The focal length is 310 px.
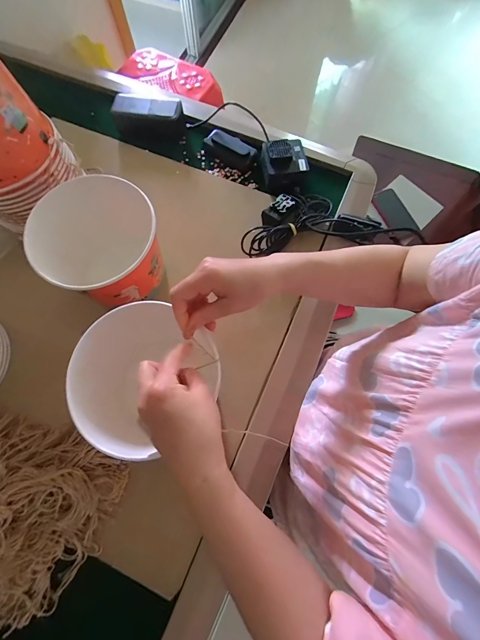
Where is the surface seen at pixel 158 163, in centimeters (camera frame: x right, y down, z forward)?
(-15.6, -30.0, 57.6)

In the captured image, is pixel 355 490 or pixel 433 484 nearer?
pixel 433 484

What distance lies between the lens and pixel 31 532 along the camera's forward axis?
374 millimetres

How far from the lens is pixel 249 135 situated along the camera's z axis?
1.948 ft

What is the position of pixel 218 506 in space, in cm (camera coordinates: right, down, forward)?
(-1.8, 15.9, 27.5)

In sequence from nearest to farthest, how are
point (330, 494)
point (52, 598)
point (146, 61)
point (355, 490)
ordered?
point (355, 490), point (330, 494), point (52, 598), point (146, 61)

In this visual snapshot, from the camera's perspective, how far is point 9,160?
14.94 inches

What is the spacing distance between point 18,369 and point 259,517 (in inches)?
16.57

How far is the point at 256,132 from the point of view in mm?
597

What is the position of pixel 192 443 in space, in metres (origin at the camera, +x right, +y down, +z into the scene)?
(-0.042, 0.107, 0.276)

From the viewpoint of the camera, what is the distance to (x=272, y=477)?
464 mm

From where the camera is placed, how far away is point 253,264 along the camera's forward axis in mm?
326

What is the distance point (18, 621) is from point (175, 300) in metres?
0.427

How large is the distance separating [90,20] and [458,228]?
139.2cm

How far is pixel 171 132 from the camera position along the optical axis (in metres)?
0.596

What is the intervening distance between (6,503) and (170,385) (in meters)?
0.265

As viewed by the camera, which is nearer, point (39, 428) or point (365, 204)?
point (39, 428)

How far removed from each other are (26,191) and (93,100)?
1.139 ft

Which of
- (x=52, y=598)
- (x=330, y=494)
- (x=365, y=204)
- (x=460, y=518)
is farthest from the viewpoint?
(x=365, y=204)

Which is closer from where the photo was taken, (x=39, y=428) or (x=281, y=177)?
(x=39, y=428)

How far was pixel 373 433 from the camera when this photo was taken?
0.328m

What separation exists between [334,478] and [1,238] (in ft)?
1.864

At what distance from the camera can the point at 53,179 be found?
43.4 centimetres
